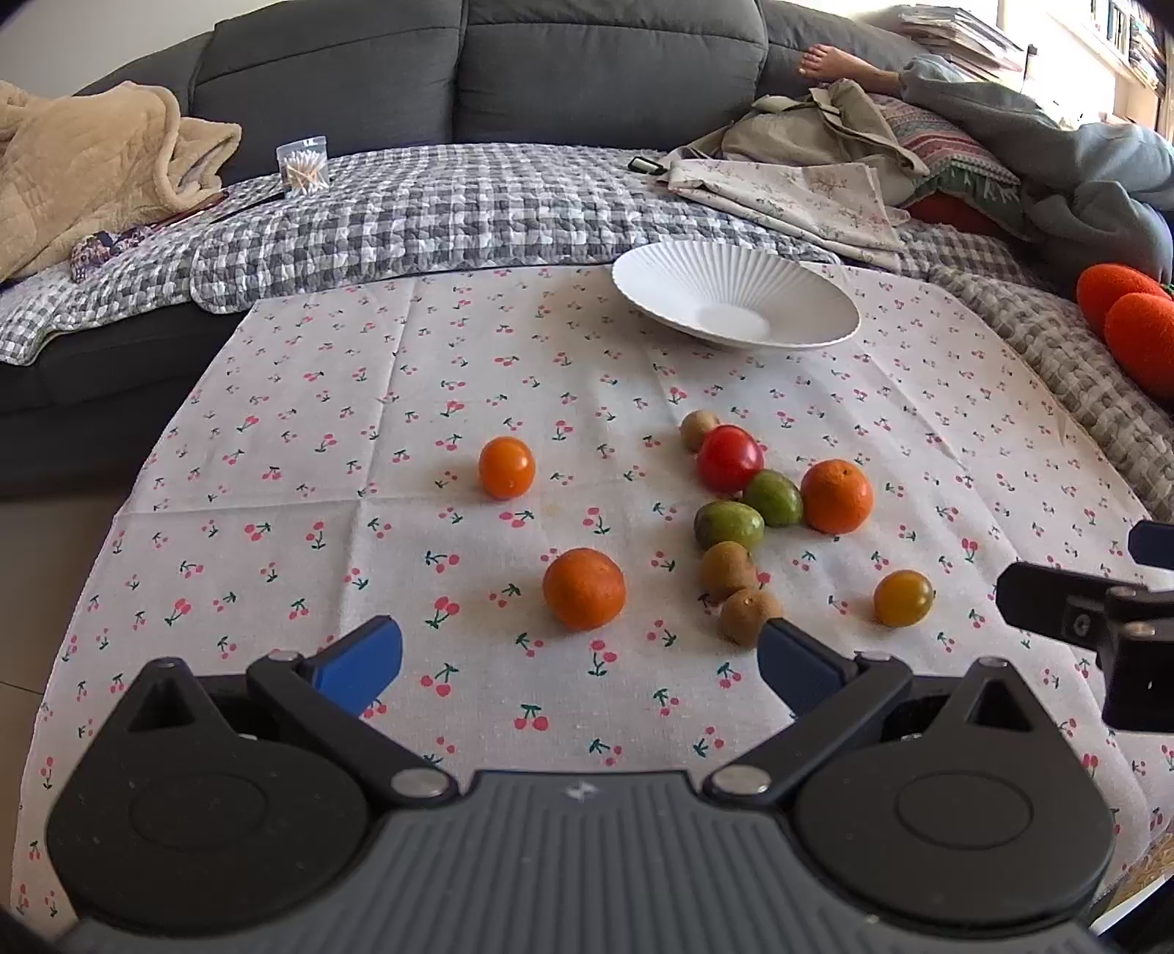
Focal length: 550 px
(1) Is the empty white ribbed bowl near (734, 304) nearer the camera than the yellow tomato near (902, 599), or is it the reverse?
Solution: the yellow tomato
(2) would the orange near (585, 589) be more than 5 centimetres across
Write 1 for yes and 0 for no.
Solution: 0
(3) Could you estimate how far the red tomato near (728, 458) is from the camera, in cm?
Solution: approximately 29.2 centimetres
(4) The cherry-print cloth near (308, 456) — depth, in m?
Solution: approximately 0.318 metres
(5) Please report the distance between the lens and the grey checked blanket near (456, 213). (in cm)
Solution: approximately 50.9 centimetres
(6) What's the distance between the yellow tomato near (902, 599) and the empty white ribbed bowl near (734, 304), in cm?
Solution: approximately 33.0 centimetres
